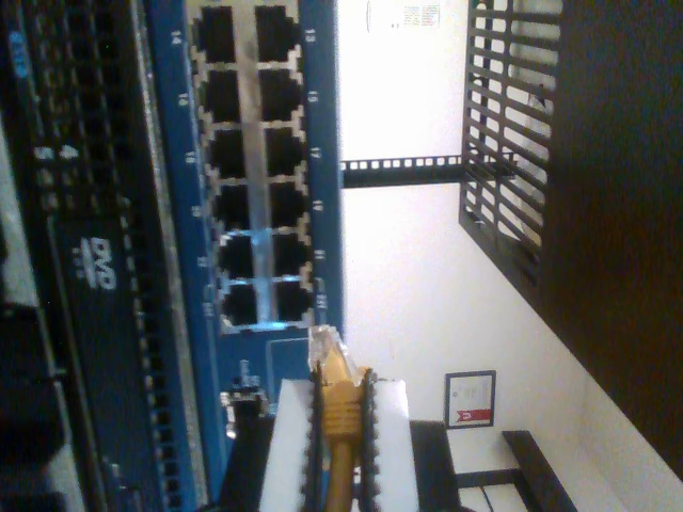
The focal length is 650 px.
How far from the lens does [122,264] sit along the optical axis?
0.519 feet

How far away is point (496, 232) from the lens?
0.496 meters

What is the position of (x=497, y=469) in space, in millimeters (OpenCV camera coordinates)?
(670, 977, 2951)

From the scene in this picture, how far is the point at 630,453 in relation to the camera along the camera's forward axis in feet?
8.818

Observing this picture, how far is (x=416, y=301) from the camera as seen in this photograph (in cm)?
267.0

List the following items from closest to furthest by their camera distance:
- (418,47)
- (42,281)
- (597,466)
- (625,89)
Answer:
1. (42,281)
2. (625,89)
3. (418,47)
4. (597,466)

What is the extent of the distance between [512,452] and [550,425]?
21.8 cm

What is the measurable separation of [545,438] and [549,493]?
31.0 centimetres

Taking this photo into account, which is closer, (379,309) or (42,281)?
(42,281)

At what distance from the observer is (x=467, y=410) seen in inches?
115.99

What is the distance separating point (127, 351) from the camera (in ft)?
0.546

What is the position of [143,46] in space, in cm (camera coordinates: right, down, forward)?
(-4.5, -4.6, 14.4)

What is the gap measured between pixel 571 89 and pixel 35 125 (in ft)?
0.965

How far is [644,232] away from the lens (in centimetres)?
30.0

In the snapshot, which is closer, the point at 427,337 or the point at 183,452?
the point at 183,452

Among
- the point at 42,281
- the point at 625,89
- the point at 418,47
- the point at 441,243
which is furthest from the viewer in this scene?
the point at 441,243

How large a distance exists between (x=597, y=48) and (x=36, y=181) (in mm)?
281

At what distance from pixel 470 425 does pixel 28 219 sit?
2995mm

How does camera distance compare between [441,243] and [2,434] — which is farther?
[441,243]

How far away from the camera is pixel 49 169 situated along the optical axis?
0.483 feet

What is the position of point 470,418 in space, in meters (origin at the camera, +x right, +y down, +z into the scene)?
(0.549, 0.750, 2.962)

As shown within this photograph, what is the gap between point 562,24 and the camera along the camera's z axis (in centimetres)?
36.5

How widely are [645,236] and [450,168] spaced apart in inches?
23.19
